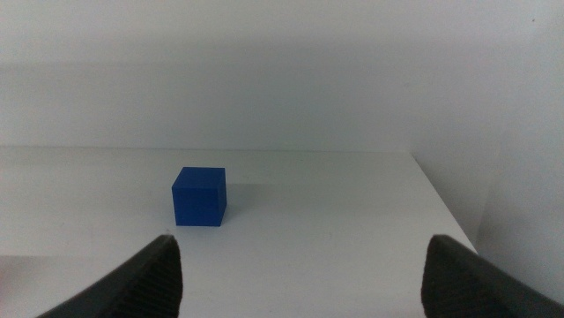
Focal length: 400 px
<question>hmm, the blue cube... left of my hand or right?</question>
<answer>left</answer>
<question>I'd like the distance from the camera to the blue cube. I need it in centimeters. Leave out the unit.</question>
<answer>43.8</answer>
